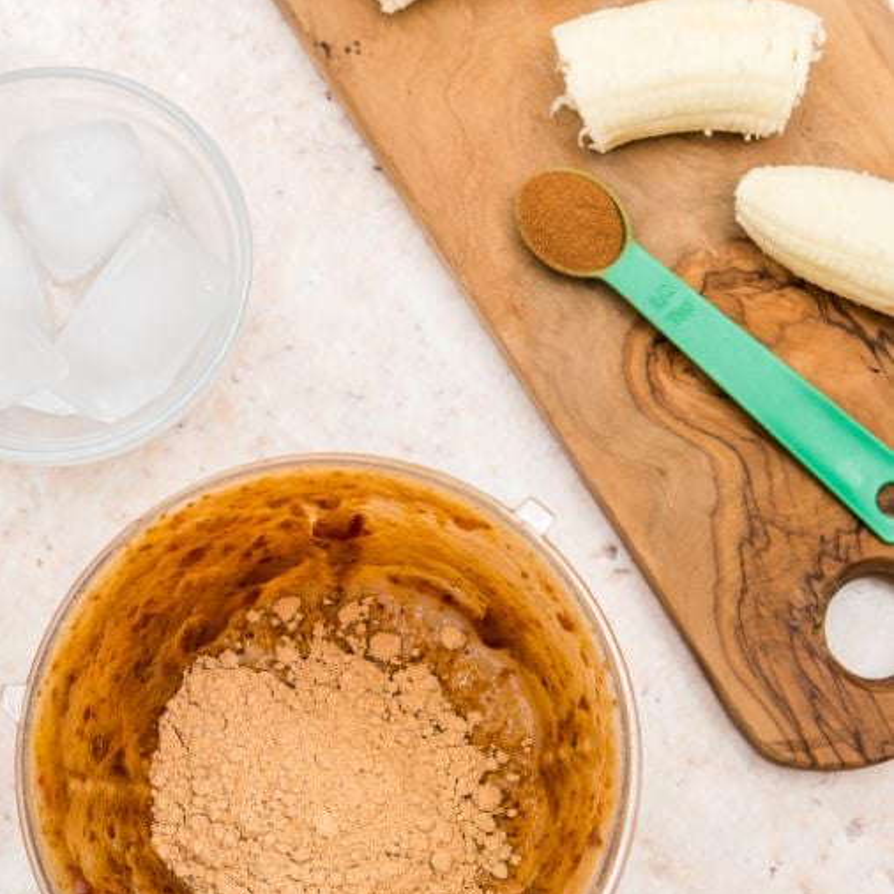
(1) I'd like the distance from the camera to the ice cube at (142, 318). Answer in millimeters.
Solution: Close to 588 mm.
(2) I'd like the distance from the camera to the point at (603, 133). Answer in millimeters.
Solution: Close to 589 mm.
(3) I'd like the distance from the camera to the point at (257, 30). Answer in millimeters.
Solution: Close to 619 mm.
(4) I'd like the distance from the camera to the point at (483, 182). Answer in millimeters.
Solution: Close to 600 mm.
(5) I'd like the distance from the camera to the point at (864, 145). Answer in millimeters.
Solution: Close to 601 mm.
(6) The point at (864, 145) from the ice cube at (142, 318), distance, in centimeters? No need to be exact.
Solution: Best guess: 18 cm.
